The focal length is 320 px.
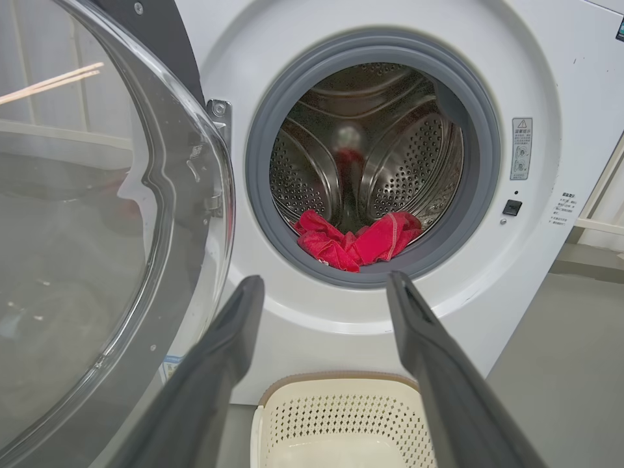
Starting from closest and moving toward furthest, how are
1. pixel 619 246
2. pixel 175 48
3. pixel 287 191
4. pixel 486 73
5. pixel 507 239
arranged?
pixel 175 48
pixel 486 73
pixel 507 239
pixel 287 191
pixel 619 246

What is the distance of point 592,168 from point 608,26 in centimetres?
15.7

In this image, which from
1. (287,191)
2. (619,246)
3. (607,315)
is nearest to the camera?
(287,191)

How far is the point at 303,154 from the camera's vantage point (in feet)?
2.22

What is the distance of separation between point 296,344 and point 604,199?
52.22 inches

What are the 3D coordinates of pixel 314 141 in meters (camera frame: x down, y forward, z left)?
(-0.196, 0.668, -0.005)

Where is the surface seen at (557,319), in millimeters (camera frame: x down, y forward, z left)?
(275, 958, -781)

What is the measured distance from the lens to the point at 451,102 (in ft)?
1.26

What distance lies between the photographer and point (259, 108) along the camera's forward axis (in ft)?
1.15

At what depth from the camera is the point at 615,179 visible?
106.8 cm

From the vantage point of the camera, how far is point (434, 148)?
680 millimetres

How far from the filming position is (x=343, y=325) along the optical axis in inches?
19.16

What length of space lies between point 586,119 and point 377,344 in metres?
0.40

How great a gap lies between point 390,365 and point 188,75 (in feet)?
1.58

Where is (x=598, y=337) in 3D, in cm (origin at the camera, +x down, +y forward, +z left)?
(32.0, 90.0, -87.4)

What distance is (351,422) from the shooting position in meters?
0.53

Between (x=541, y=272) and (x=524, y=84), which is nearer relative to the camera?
(x=524, y=84)

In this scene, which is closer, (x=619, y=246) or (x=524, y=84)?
(x=524, y=84)

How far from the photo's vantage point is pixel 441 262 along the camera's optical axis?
17.46 inches

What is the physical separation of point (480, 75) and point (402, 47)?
3.70 inches

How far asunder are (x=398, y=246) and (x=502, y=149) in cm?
19.8

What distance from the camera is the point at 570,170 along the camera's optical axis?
36.3 cm
